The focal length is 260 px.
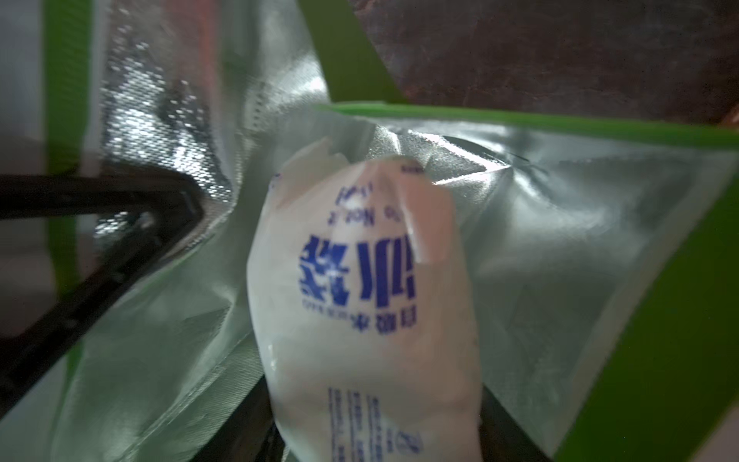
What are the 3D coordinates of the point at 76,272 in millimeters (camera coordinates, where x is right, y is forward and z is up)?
(-90, 81, -13)

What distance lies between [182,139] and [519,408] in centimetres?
26.9

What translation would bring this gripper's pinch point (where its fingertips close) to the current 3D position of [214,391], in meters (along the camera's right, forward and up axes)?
(-0.125, 0.117, -0.076)

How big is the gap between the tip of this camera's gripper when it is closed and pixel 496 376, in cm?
17.0

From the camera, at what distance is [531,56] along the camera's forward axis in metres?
0.237

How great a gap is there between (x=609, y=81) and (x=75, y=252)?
0.343 m

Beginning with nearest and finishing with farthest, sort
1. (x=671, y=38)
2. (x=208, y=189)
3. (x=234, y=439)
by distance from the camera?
(x=234, y=439), (x=208, y=189), (x=671, y=38)

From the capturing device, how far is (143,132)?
7.7 cm

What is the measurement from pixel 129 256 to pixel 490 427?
0.122 m

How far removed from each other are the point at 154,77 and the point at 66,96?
0.020 metres

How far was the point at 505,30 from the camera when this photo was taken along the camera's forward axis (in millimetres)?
245

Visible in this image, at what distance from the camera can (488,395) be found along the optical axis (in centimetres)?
7.9

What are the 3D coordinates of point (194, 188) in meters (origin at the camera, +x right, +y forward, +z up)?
(-0.064, 0.098, 0.013)

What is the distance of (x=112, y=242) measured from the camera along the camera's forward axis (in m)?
0.087

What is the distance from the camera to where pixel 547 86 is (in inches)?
9.19

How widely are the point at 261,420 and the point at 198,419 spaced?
19.6cm

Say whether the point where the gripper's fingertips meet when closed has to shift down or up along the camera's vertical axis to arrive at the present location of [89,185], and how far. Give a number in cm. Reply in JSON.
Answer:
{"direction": "up", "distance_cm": 6.1}

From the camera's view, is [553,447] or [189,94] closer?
[189,94]

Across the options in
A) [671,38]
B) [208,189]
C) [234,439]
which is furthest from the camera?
[671,38]

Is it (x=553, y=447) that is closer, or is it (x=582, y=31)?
(x=553, y=447)

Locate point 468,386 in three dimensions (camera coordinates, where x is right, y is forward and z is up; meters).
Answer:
(0.026, 0.065, -0.037)

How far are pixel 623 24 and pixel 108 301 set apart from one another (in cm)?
36.0

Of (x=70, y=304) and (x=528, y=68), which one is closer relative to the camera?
(x=70, y=304)

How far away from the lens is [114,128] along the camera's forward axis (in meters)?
0.072

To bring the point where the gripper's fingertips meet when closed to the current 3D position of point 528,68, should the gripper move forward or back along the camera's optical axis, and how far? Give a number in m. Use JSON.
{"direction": "forward", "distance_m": 0.144}

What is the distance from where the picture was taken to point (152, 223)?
0.091 metres

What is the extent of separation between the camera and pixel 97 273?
83mm
